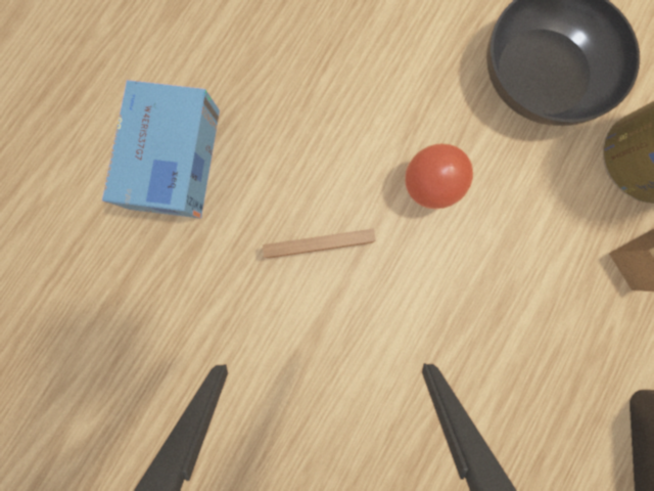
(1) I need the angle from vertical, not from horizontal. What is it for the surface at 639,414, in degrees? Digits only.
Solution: 0
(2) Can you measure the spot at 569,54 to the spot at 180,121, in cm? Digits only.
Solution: 27
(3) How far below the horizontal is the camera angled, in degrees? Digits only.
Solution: 84
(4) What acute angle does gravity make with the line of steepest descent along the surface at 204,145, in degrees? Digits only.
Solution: 0
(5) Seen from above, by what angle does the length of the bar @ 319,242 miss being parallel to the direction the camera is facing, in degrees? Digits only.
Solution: 85
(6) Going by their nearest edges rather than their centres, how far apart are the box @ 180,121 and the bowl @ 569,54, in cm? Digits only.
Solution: 18
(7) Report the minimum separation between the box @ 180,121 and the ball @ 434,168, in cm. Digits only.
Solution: 13
